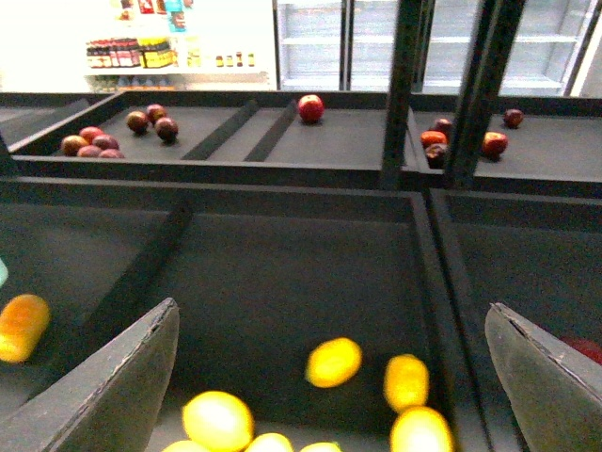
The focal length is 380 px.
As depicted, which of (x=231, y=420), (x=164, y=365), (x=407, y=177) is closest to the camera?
(x=164, y=365)

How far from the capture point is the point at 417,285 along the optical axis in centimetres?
68.8

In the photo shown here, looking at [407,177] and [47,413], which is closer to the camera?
[47,413]

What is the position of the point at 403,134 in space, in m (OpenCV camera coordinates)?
(0.217, -0.206, 0.800)

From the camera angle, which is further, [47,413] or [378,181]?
[378,181]

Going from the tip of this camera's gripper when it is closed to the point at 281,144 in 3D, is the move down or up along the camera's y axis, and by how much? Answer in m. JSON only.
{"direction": "up", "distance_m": 0.317}

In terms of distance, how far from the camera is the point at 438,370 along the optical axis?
1.673 ft

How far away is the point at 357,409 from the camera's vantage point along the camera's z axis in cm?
49.7

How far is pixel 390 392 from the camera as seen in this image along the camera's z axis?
47.3cm

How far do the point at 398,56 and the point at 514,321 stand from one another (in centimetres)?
71.7

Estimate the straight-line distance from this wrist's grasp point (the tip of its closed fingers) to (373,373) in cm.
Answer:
48.5

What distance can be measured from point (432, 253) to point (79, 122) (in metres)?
1.37

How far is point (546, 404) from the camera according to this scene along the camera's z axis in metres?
0.08

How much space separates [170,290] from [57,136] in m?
0.96

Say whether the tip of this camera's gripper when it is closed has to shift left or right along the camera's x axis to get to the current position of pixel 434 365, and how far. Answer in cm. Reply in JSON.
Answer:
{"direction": "right", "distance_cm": 18.3}

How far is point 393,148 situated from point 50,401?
828 millimetres

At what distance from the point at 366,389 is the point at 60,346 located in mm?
480

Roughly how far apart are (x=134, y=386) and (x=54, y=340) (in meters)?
0.65

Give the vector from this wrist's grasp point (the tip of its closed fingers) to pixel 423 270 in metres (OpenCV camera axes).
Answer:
(0.208, 0.048, 0.561)

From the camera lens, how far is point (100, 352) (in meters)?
0.07

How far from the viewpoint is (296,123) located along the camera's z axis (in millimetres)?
1472

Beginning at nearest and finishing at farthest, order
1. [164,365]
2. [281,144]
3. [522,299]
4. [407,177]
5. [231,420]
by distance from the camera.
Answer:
[164,365] < [231,420] < [522,299] < [407,177] < [281,144]

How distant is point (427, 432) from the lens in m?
0.41

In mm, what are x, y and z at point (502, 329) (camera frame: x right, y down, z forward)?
(50, 25, 93)

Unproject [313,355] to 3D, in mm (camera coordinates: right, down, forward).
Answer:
(17, 172, 517)

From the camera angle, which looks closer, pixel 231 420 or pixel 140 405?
pixel 140 405

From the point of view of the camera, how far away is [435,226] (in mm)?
752
